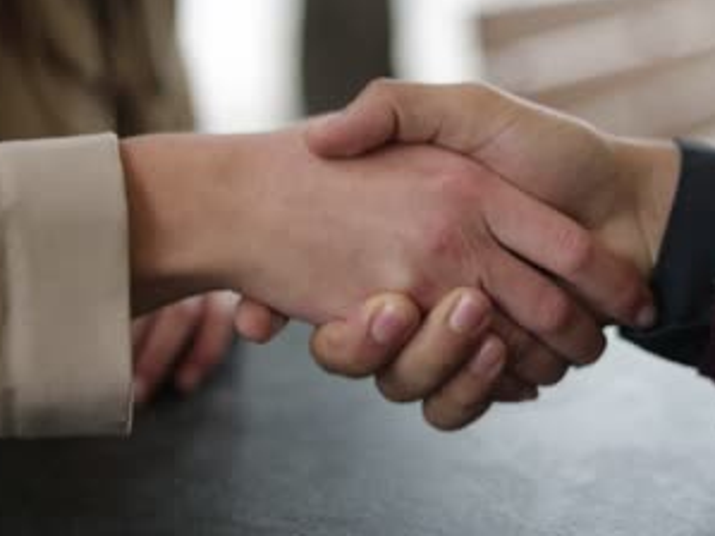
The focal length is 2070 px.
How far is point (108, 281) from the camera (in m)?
0.883
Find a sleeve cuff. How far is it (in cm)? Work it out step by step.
Pixel: (65, 288)
Edge pixels: (63, 139), (70, 434)
Size in the image = sqrt((70 - 63)^2 + (434 - 139)^2) = 295 px
Real size: about 12.5 cm
Depth = focal length * real size / size in the image = 2070 * 12.5 / 295 = 87.7 cm
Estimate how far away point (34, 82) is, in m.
1.273
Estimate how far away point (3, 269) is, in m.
0.871
